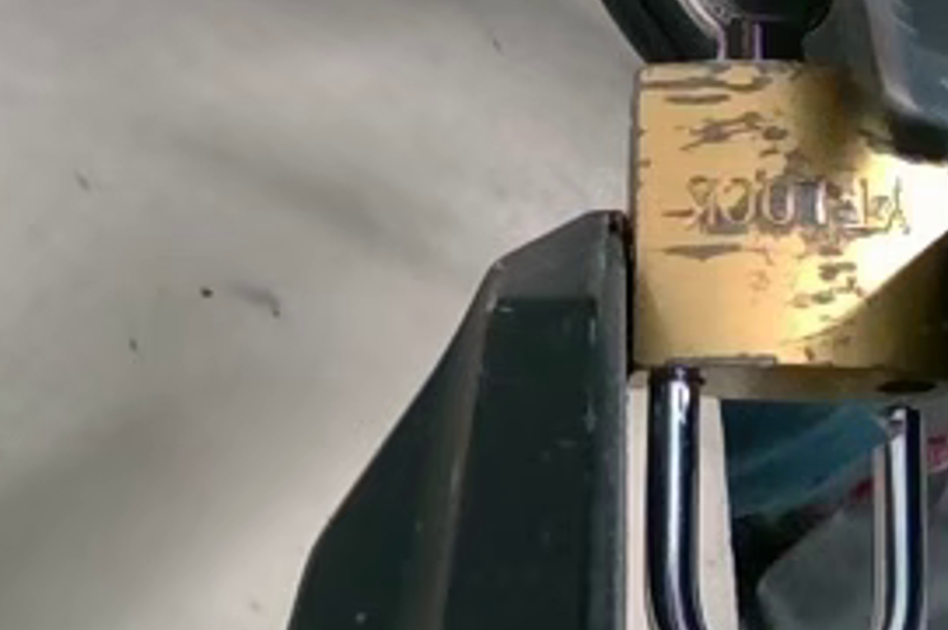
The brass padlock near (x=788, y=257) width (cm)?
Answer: Around 2.2 centimetres across.
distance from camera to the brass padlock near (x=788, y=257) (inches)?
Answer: Depth: 3.8 inches.
